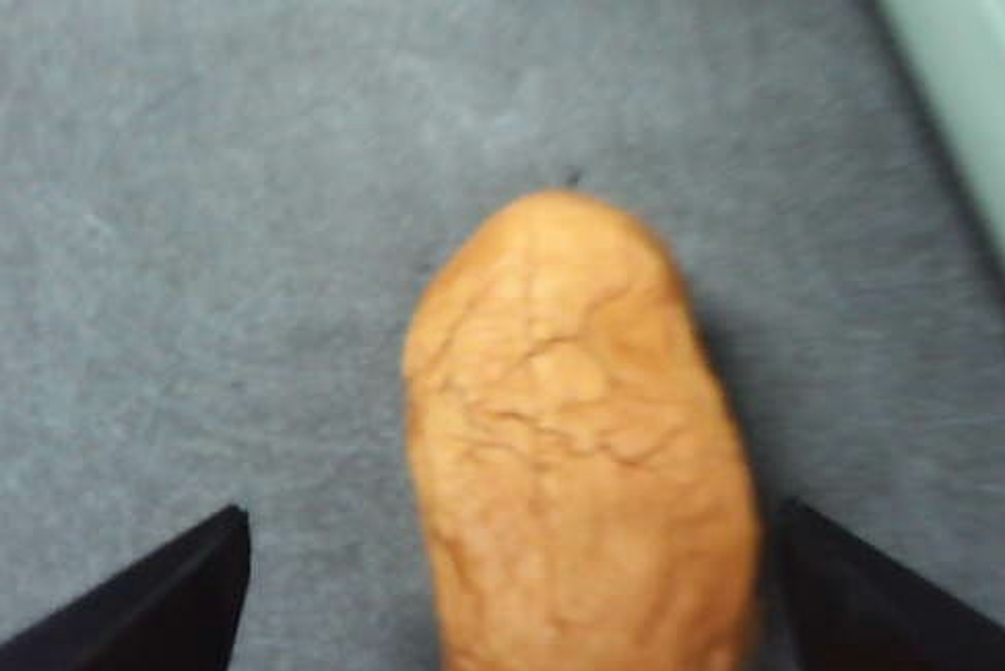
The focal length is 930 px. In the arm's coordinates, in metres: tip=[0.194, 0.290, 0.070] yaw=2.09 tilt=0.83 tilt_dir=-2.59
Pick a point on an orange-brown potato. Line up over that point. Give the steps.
Orange-brown potato: pixel (582, 480)
Where the gripper would land: (519, 535)
Gap right in the picture ≈ 0.009 m
Gap up in the picture ≈ 0.008 m
Picture right, in the arm's axes = (cos(yaw), sin(yaw)) = (cos(2.09), sin(2.09)) = (-0.496, 0.868)
Picture up, in the arm's axes = (-sin(yaw), cos(yaw)) = (-0.868, -0.496)
Move = gap right · picture right + gap up · picture up = 0.009 · (-0.496, 0.868) + 0.008 · (-0.868, -0.496) = (-0.011, 0.004) m
Target = tip + move = (0.194, 0.290) + (-0.011, 0.004) = (0.183, 0.294) m
Length of the move = √((-0.011)² + 0.004²) = 0.012 m
Lined up already (within 0.02 m)? 0.012 < 0.02, so yes
